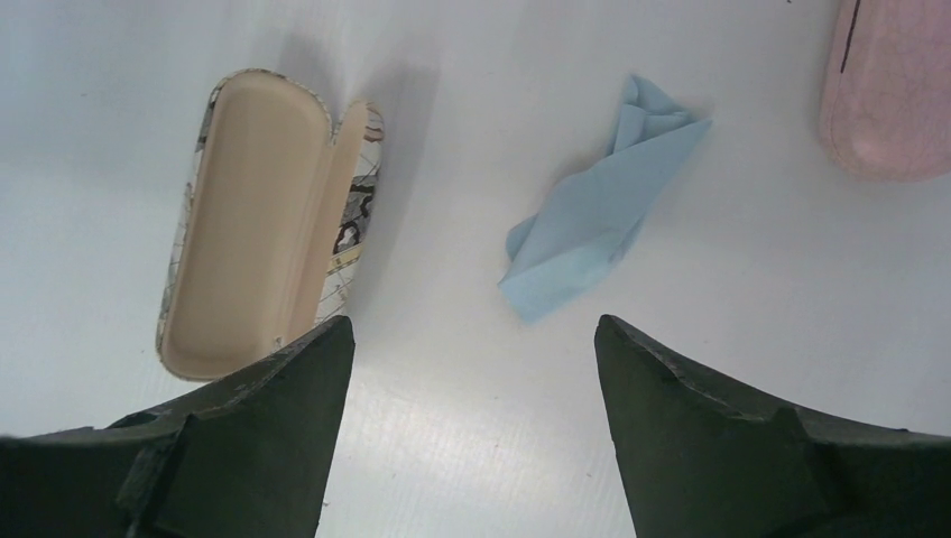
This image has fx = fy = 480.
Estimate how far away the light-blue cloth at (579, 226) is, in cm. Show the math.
True size: about 13.0 cm
Opposite edges: (514, 309), (676, 104)
Apparent size = sqrt((676 - 514)^2 + (309 - 104)^2) = 261 px
Depth = focal length * true size / apparent size = 480 * 13.0 / 261 = 23.9 cm
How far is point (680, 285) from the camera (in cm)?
24.6
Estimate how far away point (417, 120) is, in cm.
25.5
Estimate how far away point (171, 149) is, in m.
0.274
